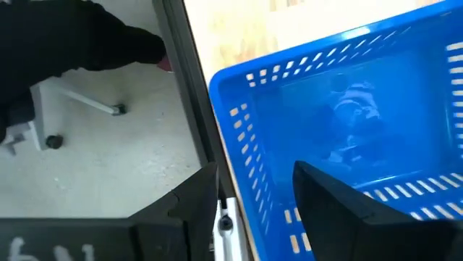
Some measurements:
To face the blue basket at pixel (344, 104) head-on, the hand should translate 7 cm to the right and 2 cm up.
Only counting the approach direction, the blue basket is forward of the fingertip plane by 6 cm.
